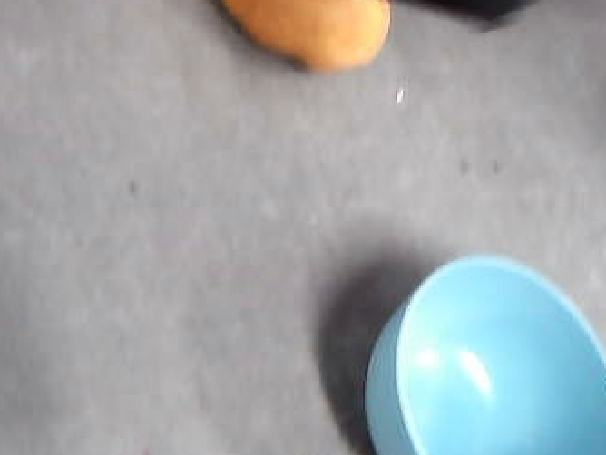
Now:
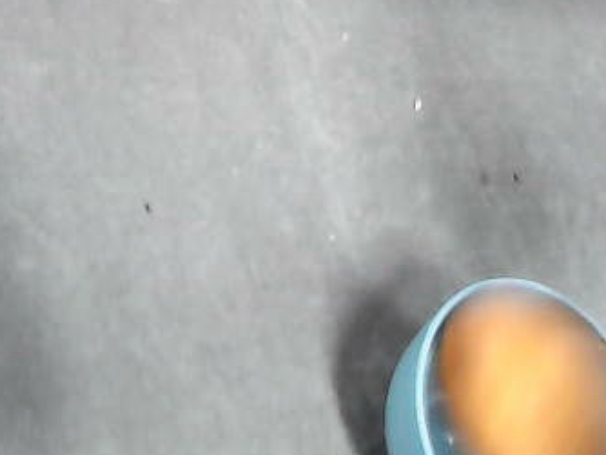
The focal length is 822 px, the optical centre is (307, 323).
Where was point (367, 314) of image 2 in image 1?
[347, 292]
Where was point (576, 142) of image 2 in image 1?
[555, 134]
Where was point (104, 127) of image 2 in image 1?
[90, 111]
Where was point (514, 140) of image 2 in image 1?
[494, 131]
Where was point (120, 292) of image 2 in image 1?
[105, 267]
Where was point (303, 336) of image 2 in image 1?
[284, 313]
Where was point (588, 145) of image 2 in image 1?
[568, 138]
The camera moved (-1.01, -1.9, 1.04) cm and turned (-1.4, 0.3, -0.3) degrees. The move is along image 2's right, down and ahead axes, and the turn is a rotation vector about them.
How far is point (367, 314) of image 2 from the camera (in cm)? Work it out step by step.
In image 1: (347, 292)
Lens distortion: small
With the camera's turn undone = (347, 292) rotated by (1.4, -0.3, 0.3) degrees = (343, 272)
Shift in y = 272 - 314 = -42 px
Pixels from centre = 272 - 323 = -51 px
Depth = (focal length × move down - pixels from centre × move ahead) / shift = (822 × (-1.9) - (-51) × 1.04) / (-42) = (-1561.8 - (-53.04)) / (-42) = -1508.76 / (-42) = 35.9 cm
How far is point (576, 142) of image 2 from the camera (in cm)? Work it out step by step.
In image 1: (555, 134)
Lens distortion: small
With the camera's turn undone = (555, 134) rotated by (1.4, -0.3, 0.3) degrees = (553, 114)
Shift in y = 114 - 142 = -28 px
Pixels from centre = 114 - 323 = -209 px
Depth = (focal length × move down - pixels from centre × move ahead) / shift = (822 × (-1.9) - (-209) × 1.04) / (-28) = (-1561.8 - (-217.36)) / (-28) = -1344.44 / (-28) = 48.0 cm
